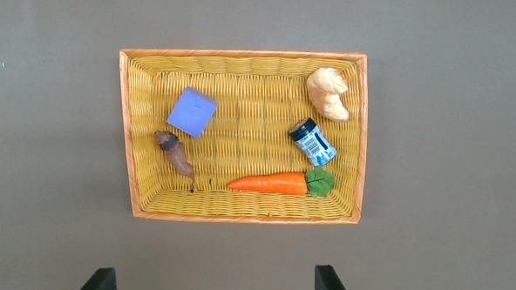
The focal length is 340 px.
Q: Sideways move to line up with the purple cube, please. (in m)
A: left 0.058
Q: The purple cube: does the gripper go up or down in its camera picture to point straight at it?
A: up
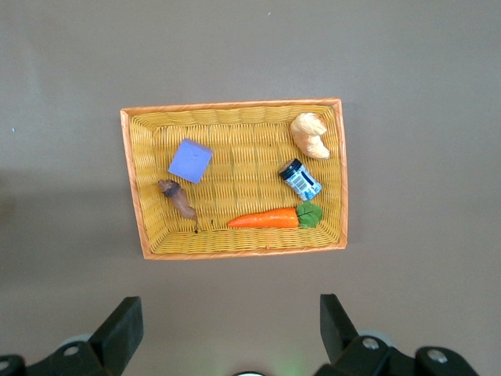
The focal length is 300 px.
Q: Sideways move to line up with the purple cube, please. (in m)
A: left 0.094
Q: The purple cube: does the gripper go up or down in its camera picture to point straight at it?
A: up
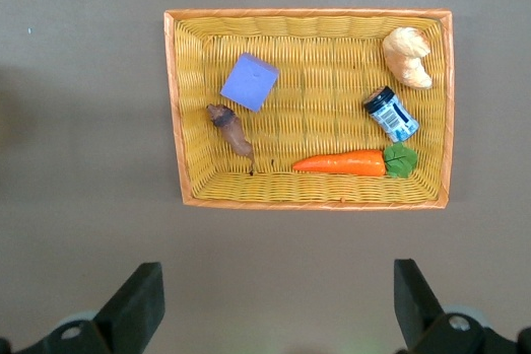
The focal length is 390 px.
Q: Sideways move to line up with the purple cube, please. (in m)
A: left 0.058
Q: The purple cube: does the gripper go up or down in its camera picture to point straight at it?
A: up
